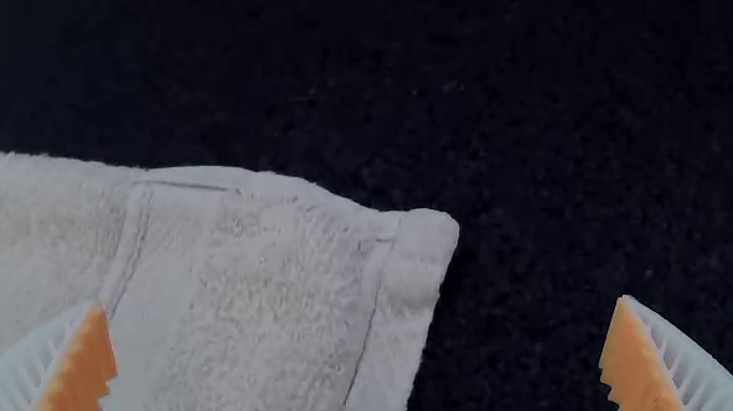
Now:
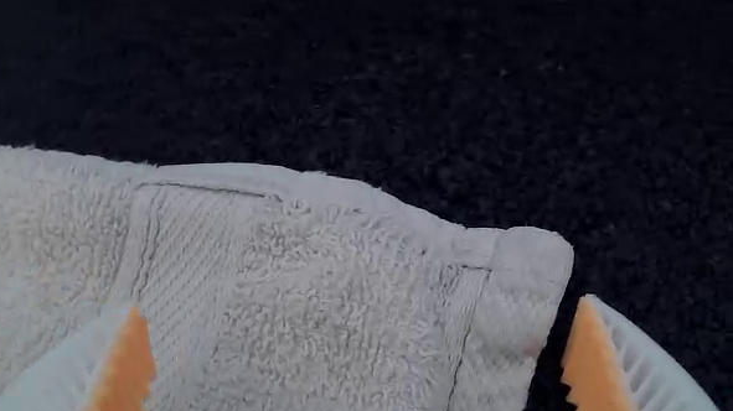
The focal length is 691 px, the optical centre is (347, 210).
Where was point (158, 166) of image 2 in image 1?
[147, 169]
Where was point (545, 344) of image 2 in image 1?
[438, 297]
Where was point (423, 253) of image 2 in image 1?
[345, 229]
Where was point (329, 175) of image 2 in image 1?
[277, 173]
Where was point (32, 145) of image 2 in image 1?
[46, 153]
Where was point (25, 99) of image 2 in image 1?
[37, 116]
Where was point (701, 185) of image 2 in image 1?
[576, 176]
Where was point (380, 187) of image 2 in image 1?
[315, 182]
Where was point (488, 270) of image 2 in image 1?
[393, 241]
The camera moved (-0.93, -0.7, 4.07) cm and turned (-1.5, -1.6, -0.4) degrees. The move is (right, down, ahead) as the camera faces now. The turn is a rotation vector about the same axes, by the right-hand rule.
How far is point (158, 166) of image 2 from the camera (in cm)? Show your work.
Match in image 1: (147, 169)
Lens distortion: too large to triangulate
Depth by eye ≈ 14.3 cm
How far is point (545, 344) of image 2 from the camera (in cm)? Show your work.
Match in image 1: (438, 297)
Lens distortion: too large to triangulate
Depth by eye ≈ 10.9 cm
